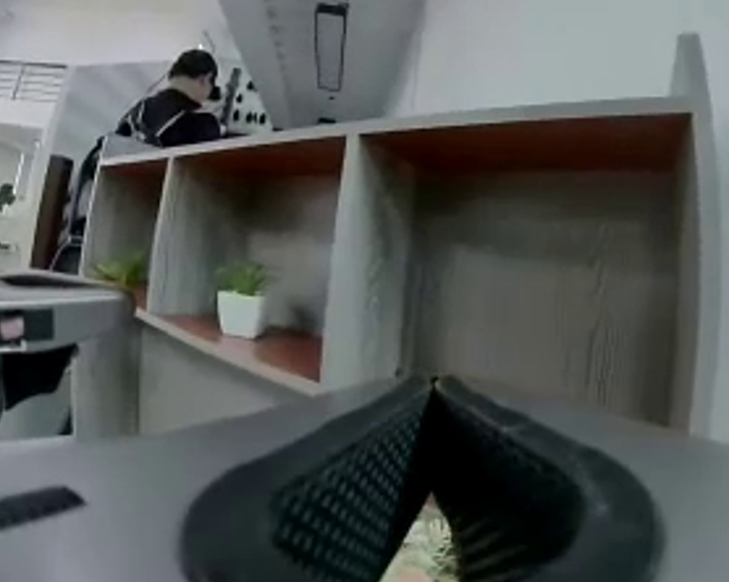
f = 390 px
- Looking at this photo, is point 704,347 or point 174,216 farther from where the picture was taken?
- point 174,216
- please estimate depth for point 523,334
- around 35.2 centimeters
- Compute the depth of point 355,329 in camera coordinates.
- around 33.4 centimeters
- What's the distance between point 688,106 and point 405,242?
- around 26.7 centimeters
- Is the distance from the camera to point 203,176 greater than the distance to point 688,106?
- yes
